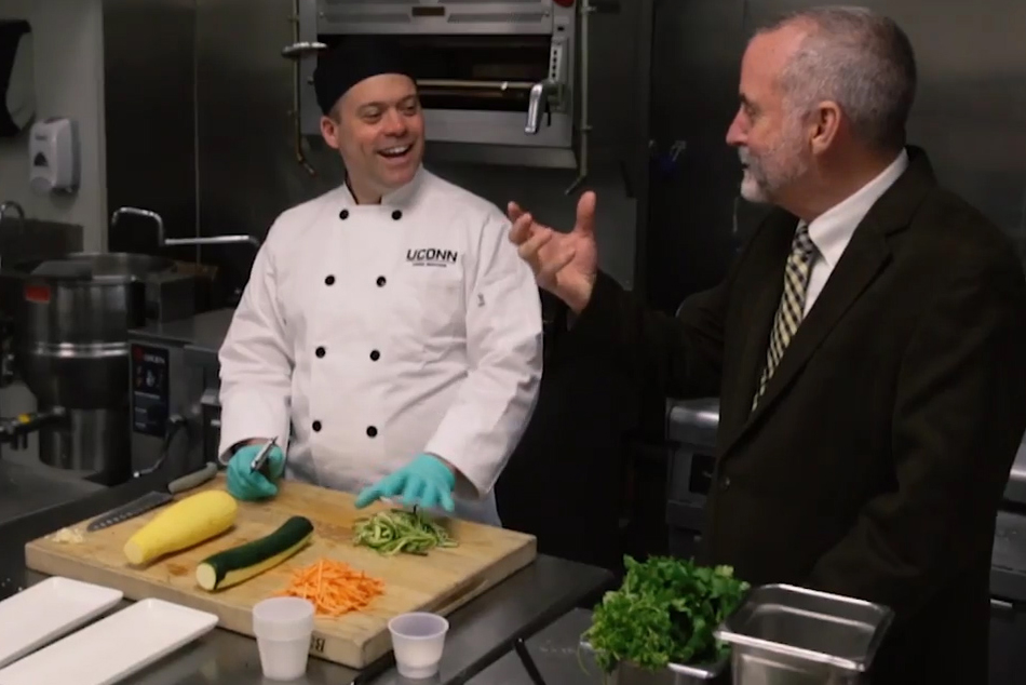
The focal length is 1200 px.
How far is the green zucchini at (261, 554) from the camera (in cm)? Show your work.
Edges: (197, 584), (314, 528)
Actual size ≈ 15.2 cm
Size in pixels = √((314 - 197)² + (584 - 528)²) = 130 px
Depth = focal length · actual size / size in pixels = 1200 · 15.2 / 130 = 140.3 cm
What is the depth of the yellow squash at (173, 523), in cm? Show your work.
Edges: (124, 554), (236, 501)
Actual size ≈ 15.4 cm
Size in pixels = √((236 - 124)² + (554 - 501)²) = 124 px
Depth = focal length · actual size / size in pixels = 1200 · 15.4 / 124 = 149.0 cm
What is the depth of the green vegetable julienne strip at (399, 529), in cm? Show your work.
Edges: (354, 540), (455, 542)
Actual size ≈ 12.8 cm
Size in pixels = √((455 - 354)² + (542 - 540)²) = 101 px
Depth = focal length · actual size / size in pixels = 1200 · 12.8 / 101 = 152.1 cm
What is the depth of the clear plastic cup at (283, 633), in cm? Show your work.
Edges: (283, 596), (283, 681)
Actual size ≈ 8.5 cm
Size in pixels = 681 - 596 = 85 px
Depth = focal length · actual size / size in pixels = 1200 · 8.5 / 85 = 120.0 cm
